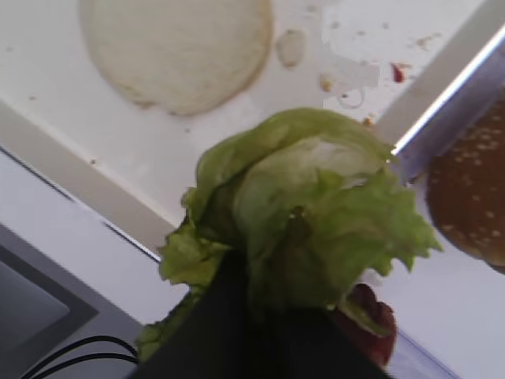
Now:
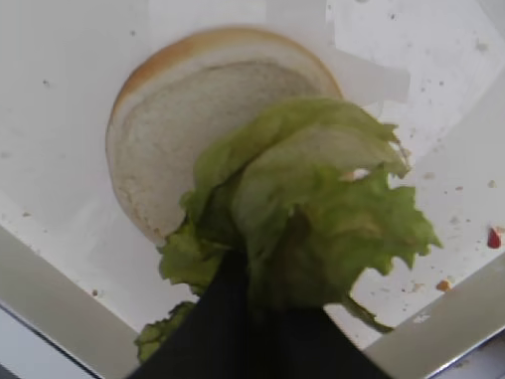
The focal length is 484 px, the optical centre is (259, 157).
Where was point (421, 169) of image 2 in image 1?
[329, 20]
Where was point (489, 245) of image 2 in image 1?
[395, 80]
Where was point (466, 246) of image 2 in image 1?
[377, 84]
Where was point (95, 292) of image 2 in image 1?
[93, 161]
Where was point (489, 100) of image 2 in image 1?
out of view
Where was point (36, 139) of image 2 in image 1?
[33, 31]
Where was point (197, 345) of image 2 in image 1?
on the gripper
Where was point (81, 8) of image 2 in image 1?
out of view
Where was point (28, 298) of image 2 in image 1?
[36, 159]
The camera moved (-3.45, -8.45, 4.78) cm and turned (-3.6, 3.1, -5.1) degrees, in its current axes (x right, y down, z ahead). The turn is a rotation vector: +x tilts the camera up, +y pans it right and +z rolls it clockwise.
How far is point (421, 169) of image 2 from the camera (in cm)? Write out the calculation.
Same point in image 1: (329, 20)
Lens distortion: small
Corrected for the turn = (329, 20) rotated by (3.6, -3.1, 5.1) degrees = (317, -7)
Shift in y = -7 − 169 = -176 px
Pixels from centre = -7 − 157 = -164 px
Depth = (focal length × move down − pixels from centre × move ahead) ÷ shift = (484 × (-8.45) − (-164) × 4.78) ÷ (-176) = (-4089.8 − (-783.92)) ÷ (-176) = -3305.88 ÷ (-176) = 18.8 cm
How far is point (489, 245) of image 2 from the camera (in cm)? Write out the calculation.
Same point in image 1: (395, 80)
Lens distortion: small
Corrected for the turn = (395, 80) rotated by (3.6, -3.1, 5.1) degrees = (376, 61)
Shift in y = 61 − 245 = -184 px
Pixels from centre = 61 − 157 = -96 px
Depth = (focal length × move down − pixels from centre × move ahead) ÷ shift = (484 × (-8.45) − (-96) × 4.78) ÷ (-184) = (-4089.8 − (-458.88)) ÷ (-184) = -3630.92 ÷ (-184) = 19.7 cm
